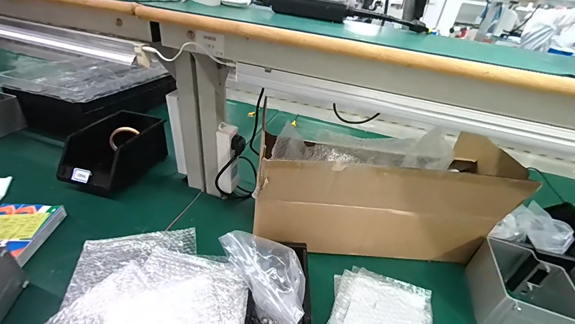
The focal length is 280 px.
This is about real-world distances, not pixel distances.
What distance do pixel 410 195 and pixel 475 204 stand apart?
0.13 meters

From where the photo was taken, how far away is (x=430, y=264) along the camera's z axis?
627 mm

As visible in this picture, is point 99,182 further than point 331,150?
Yes

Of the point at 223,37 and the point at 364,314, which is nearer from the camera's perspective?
the point at 223,37

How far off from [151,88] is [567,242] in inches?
51.51

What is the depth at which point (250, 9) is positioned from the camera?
1.800ft

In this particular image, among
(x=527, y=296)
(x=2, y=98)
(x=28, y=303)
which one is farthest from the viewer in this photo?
(x=2, y=98)

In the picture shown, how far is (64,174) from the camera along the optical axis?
2.243 ft

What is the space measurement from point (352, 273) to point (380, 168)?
0.25m

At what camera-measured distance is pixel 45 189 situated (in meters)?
0.69

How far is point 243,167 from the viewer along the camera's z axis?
0.74 m

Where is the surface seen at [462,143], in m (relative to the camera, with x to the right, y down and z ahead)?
(0.422, -0.044, 0.665)

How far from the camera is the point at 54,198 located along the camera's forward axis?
2.288 feet

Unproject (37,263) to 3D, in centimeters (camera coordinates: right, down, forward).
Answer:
(-46.8, 19.1, 51.8)

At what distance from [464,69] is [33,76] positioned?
1.38 m

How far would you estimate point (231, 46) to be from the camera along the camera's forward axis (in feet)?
1.38

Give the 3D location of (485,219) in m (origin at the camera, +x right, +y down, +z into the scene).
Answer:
(0.394, 0.115, 0.552)

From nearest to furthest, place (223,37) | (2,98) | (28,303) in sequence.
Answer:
(223,37), (28,303), (2,98)

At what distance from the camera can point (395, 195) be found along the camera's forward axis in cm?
51.1

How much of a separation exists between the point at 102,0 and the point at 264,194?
0.40 metres

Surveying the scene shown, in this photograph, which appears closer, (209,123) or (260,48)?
(260,48)

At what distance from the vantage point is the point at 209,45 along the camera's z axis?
427 millimetres

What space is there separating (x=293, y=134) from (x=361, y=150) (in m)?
0.15
